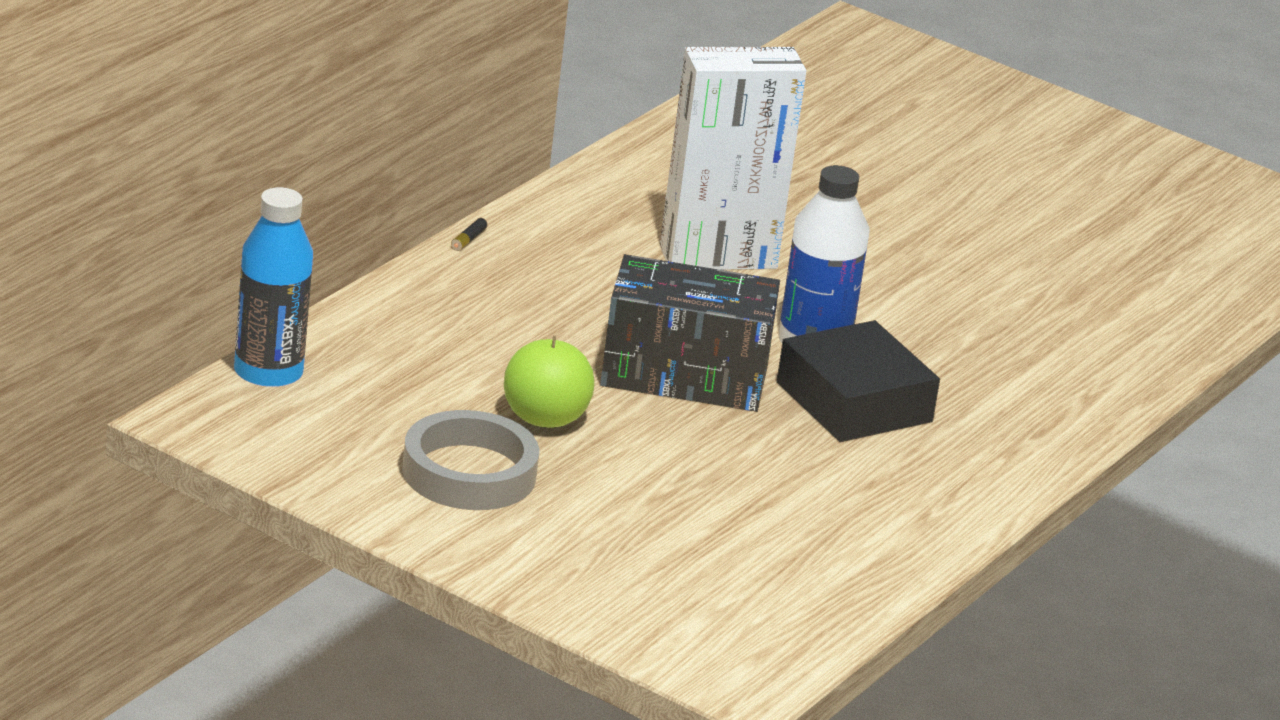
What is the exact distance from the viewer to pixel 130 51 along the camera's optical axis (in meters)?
3.482

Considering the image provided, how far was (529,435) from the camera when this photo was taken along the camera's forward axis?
311.2cm

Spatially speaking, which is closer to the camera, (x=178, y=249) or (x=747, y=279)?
(x=747, y=279)

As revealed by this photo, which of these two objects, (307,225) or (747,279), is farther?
(307,225)

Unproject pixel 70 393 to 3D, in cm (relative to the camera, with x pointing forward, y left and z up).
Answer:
(359.7, 48.3, -2.8)

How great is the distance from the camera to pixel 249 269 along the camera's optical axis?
313.4cm

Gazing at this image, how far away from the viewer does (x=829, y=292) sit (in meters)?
3.272

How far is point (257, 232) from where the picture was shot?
3.128m

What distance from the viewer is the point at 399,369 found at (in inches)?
126.69

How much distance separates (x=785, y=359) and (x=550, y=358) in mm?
207

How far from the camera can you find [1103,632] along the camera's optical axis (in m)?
4.142

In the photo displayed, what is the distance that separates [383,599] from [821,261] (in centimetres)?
93.5

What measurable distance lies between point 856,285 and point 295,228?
452 millimetres

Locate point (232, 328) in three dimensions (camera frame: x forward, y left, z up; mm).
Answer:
(3774, 363, 28)

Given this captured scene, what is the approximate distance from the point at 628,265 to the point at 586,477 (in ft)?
0.655

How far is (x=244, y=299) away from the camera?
3.150 metres

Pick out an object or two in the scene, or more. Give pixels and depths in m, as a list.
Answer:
- box (858, 380): 3.200 m
- bottle (826, 258): 3.257 m

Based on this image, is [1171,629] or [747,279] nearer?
[747,279]
